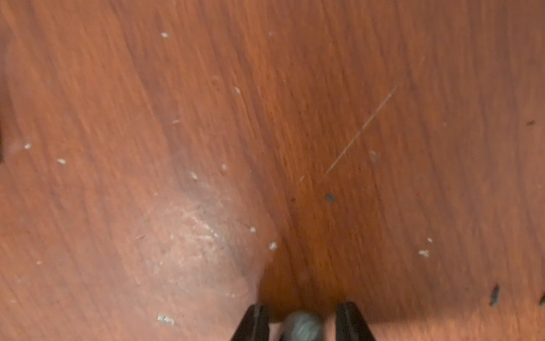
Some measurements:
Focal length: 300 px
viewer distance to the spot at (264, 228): 91 mm.
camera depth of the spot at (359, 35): 70 mm.
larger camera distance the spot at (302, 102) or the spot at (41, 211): The spot at (41, 211).
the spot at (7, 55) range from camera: 84 mm.
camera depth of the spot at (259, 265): 96 mm.
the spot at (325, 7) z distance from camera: 69 mm.
